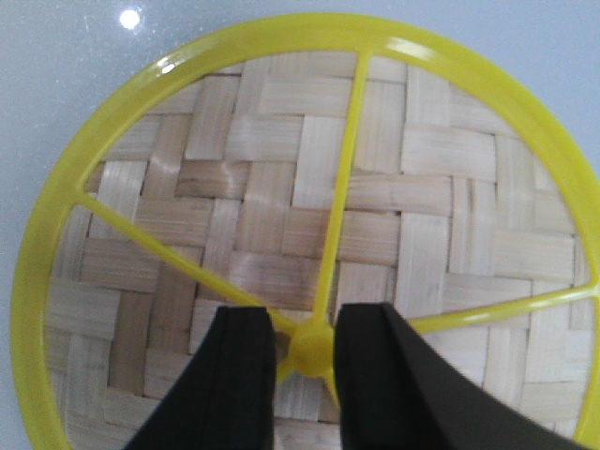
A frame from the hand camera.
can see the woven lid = yes
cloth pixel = can't see any cloth
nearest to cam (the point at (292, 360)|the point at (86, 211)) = the point at (292, 360)
